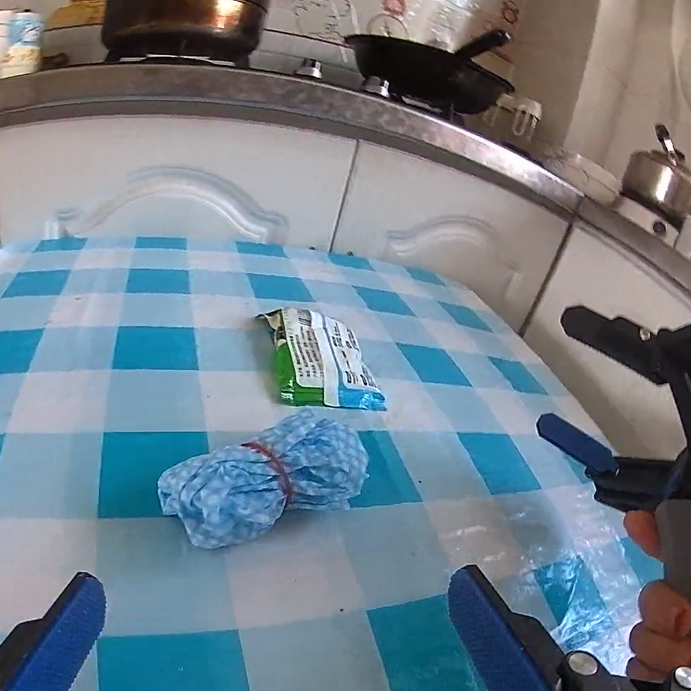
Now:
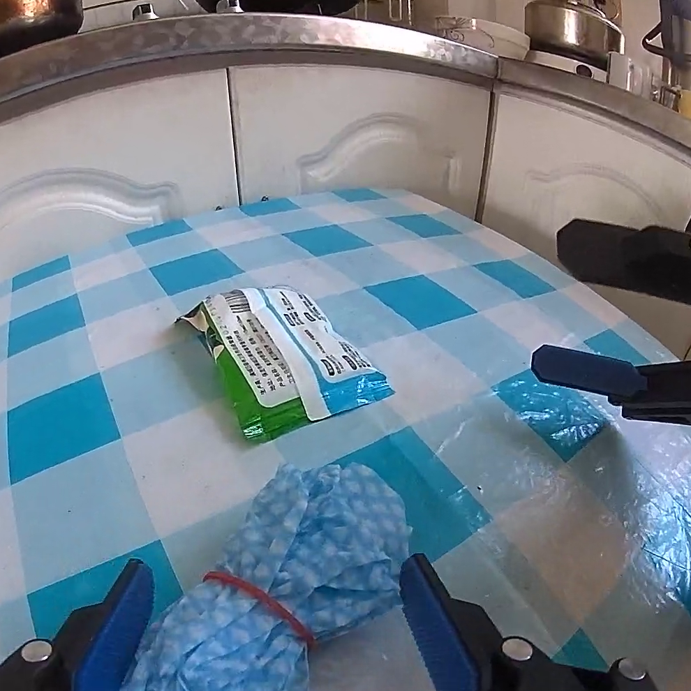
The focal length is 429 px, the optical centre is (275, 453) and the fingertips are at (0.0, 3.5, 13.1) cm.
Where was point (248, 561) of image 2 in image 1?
[271, 441]
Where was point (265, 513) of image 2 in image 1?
[288, 425]
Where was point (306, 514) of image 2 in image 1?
[311, 431]
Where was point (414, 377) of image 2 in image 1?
[404, 407]
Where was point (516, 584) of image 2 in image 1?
[426, 543]
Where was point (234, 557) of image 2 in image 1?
[263, 438]
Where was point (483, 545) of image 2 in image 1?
[410, 512]
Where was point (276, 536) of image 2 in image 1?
[290, 434]
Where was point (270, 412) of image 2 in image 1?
[301, 389]
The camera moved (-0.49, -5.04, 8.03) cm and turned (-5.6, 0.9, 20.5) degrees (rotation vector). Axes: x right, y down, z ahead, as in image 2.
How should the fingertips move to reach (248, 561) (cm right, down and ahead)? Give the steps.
Match in image 1: (271, 441)
Lens distortion: small
Without the rotation = (271, 441) rotated by (5.6, -0.9, -20.5) degrees = (253, 403)
Disparity in y = 403 - 561 = -158 px
Pixels from centre = 403 - 453 = -50 px
Depth = (focal length * move down - pixels from centre * move ahead) / disparity = (429 * (-5.04) - (-50) * 8.03) / (-158) = (-2162.16 - (-401.5)) / (-158) = -1760.66 / (-158) = 11.1 cm
Right of the camera = (x - centre x) * depth / focal length = (248 - 275) * 11.1 / 429 = -0.7 cm
Down from the camera = (y - centre y) * depth / focal length = (561 - 453) * 11.1 / 429 = 2.8 cm
From the fingertips = (right, down, depth) - fingertips = (-0.7, 2.8, 11.1) - (0.0, 3.5, 13.1) = (-0.7, -0.7, -2.0) cm
Would the fingertips close on that exact spot? maybe
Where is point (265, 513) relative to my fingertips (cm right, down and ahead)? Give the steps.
Match in image 1: (288, 425)
Lens distortion: small
Without the rotation = (288, 425) rotated by (5.6, -0.9, -20.5) degrees = (263, 382)
Disparity in y = 382 - 513 = -131 px
Pixels from centre = 382 - 453 = -71 px
Depth = (focal length * move down - pixels from centre * move ahead) / disparity = (429 * (-5.04) - (-71) * 8.03) / (-131) = (-2162.16 - (-570.13)) / (-131) = -1592.03 / (-131) = 12.2 cm
Right of the camera = (x - centre x) * depth / focal length = (265 - 275) * 12.2 / 429 = -0.3 cm
Down from the camera = (y - centre y) * depth / focal length = (513 - 453) * 12.2 / 429 = 1.7 cm
From the fingertips = (right, down, depth) - fingertips = (-0.3, 1.7, 12.2) - (0.0, 3.5, 13.1) = (-0.3, -1.8, -0.9) cm
Would the fingertips close on that exact spot? no
